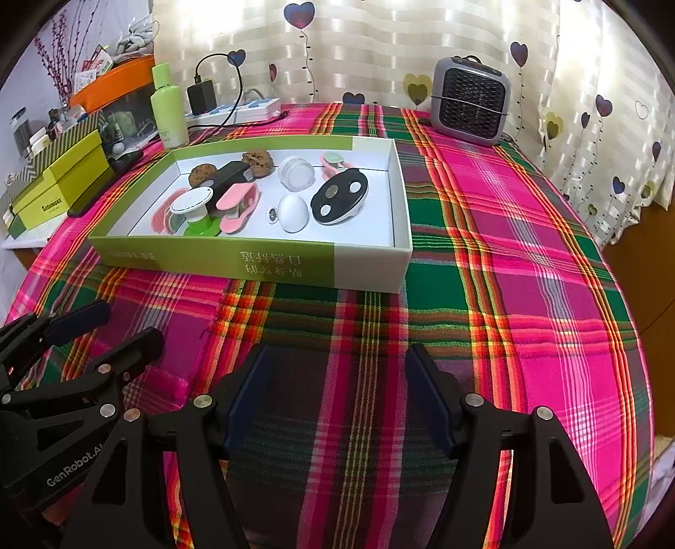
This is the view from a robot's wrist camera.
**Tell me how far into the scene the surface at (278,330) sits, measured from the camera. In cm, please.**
13.2 cm

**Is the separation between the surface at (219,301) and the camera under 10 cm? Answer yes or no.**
no

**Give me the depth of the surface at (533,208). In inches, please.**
8.3 in

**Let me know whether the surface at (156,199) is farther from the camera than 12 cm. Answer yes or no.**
yes

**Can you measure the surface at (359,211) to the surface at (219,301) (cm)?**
11.8 cm

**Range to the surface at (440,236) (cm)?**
17.4 cm

